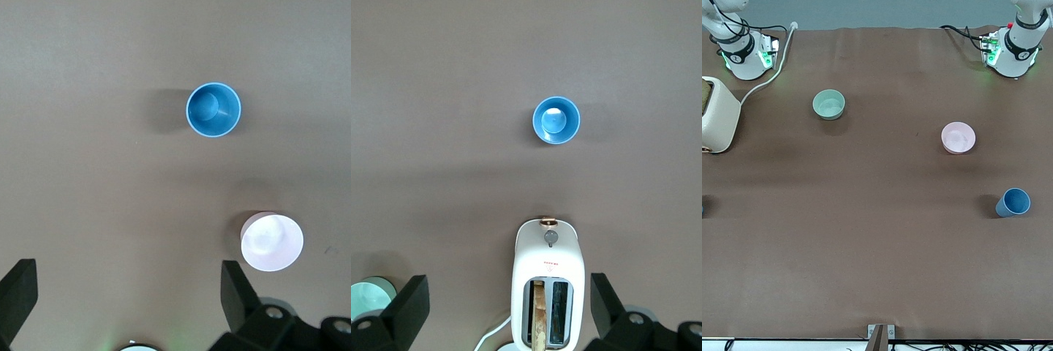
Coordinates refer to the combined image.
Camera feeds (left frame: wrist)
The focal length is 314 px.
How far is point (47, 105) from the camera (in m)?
0.58
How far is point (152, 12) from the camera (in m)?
0.55
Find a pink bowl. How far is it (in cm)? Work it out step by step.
Location: (272, 242)
Edge pixels: (241, 242), (303, 242)
Size in pixels = 303 - 241 = 62 px
Actual size: about 12.2 cm
Distance = focal length * actual size / size in pixels = 314 * 12.2 / 62 = 61.8 cm
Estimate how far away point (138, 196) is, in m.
0.62
